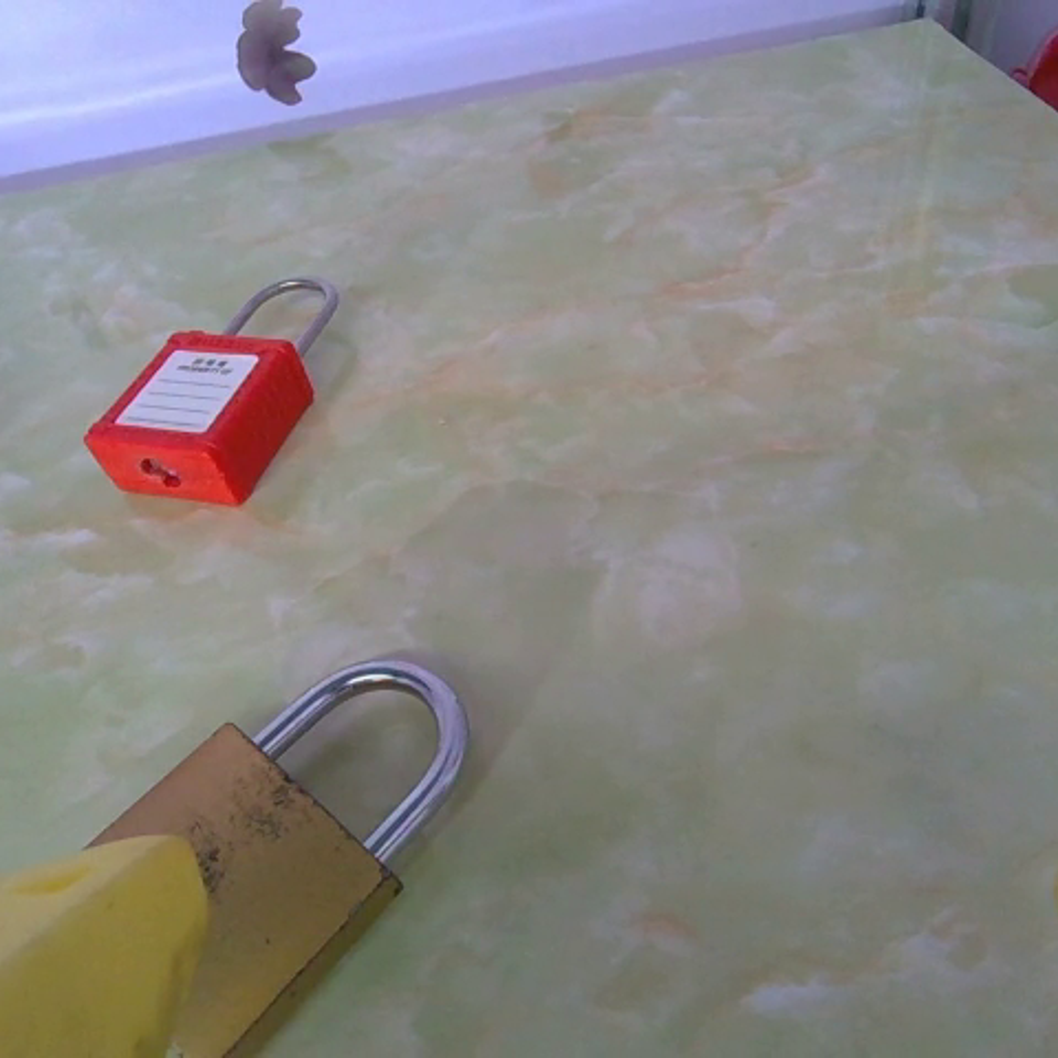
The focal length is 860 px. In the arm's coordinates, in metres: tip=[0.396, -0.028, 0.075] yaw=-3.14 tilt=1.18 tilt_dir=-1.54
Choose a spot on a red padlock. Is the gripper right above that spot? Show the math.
Red padlock: pixel (210, 413)
Where the gripper would land: (656, 1017)
Error right in the picture ≈ -0.106 m
Error up in the picture ≈ 0.135 m
Picture right, in the arm's axes = (cos(yaw), sin(yaw)) = (cos(-3.14), sin(-3.14)) = (-1.000, -0.002)
Picture up, in the arm's axes = (-sin(yaw), cos(yaw)) = (0.002, -1.000)
Move = error right * picture right + error up * picture up = -0.106 * (-1.000, -0.002) + 0.135 * (0.002, -1.000) = (0.106, -0.135) m
New position = tip + move = (0.396, -0.028) + (0.106, -0.135) = (0.502, -0.163) m
Length of the move = sqrt(0.106^2 + (-0.135)^2) = 0.172 m
Lined up (within 0.02 m)? 0.172 >= 0.02, so no
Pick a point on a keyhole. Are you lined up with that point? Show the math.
Keyhole: pixel (150, 468)
Where the gripper would land: (656, 1017)
Error right in the picture ≈ -0.125 m
Error up in the picture ≈ 0.129 m
Picture right, in the arm's axes = (cos(yaw), sin(yaw)) = (cos(-3.14), sin(-3.14)) = (-1.000, -0.002)
Picture up, in the arm's axes = (-sin(yaw), cos(yaw)) = (0.002, -1.000)
Move = error right * picture right + error up * picture up = -0.125 * (-1.000, -0.002) + 0.129 * (0.002, -1.000) = (0.125, -0.129) m
New position = tip + move = (0.396, -0.028) + (0.125, -0.129) = (0.521, -0.157) m
Length of the move = sqrt(0.125^2 + (-0.129)^2) = 0.180 m
Lined up (within 0.02 m)? 0.180 >= 0.02, so no
